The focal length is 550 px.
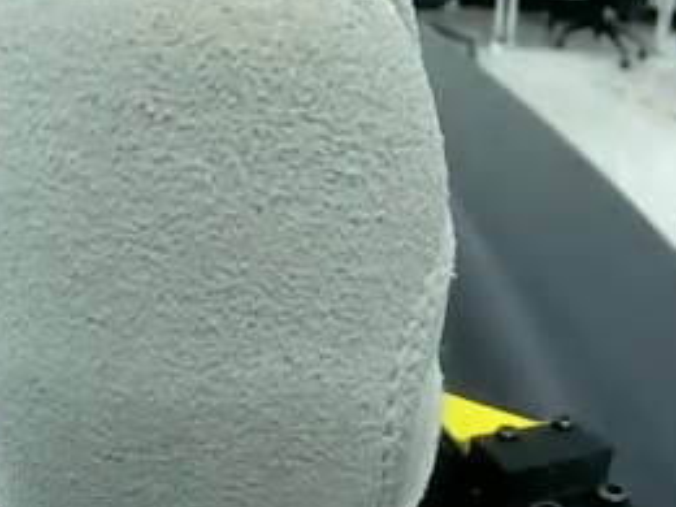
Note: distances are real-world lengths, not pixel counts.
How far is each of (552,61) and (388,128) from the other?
2.971 metres

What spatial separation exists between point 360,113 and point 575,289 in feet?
0.523

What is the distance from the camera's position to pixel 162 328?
0.054 m

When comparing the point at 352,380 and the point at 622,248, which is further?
the point at 622,248

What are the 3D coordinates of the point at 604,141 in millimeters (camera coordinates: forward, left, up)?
(1988, -1085, 403)

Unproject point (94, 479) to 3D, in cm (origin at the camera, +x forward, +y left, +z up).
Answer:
(5.7, 2.7, -2.8)

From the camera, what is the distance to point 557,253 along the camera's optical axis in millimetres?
203

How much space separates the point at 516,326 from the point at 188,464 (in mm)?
137

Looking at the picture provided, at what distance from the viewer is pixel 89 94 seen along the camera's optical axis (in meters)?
0.048

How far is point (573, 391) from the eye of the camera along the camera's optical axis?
0.502ft

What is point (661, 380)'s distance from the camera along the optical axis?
155 millimetres

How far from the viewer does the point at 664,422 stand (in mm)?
143

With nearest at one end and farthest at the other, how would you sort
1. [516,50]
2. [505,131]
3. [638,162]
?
[505,131], [638,162], [516,50]

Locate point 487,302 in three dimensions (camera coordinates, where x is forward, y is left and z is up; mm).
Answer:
(180, -51, -17)

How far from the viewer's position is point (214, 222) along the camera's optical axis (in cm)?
5.3

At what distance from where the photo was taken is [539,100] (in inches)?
87.11

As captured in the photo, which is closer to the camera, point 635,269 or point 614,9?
point 635,269

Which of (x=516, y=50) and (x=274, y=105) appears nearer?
(x=274, y=105)

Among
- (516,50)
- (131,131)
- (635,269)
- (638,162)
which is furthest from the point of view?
(516,50)

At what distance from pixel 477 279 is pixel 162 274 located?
151 mm

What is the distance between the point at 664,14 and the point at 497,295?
3.883 m

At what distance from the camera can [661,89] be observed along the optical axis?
2.512 meters

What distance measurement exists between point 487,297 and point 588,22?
3363 millimetres
